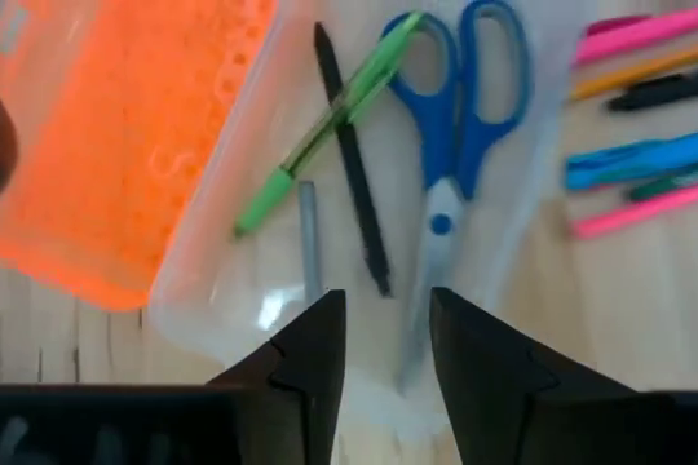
To widen the gap between the grey pen near <310, 242> and the scissors near <455, 123> by nudging only the scissors near <455, 123>, which side of the scissors near <455, 123> do you touch, left or right, in the camera's view?

left

If I stand where the camera is, which way do I move my hand to go from the green marker near <322, 125> to the scissors near <455, 123>, right or left?

right

